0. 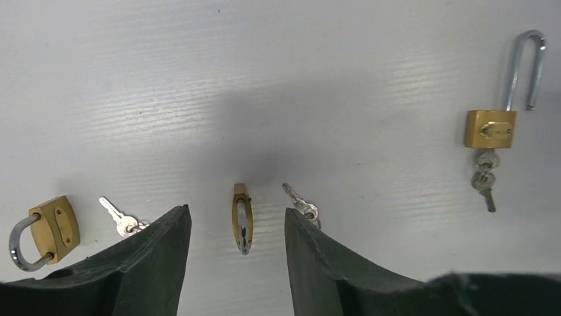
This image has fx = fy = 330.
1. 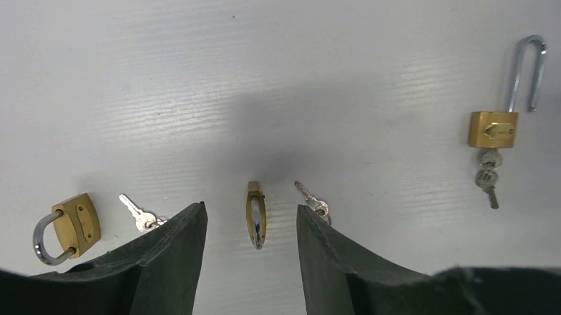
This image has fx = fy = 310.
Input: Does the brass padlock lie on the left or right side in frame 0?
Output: left
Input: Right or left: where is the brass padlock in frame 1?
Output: left
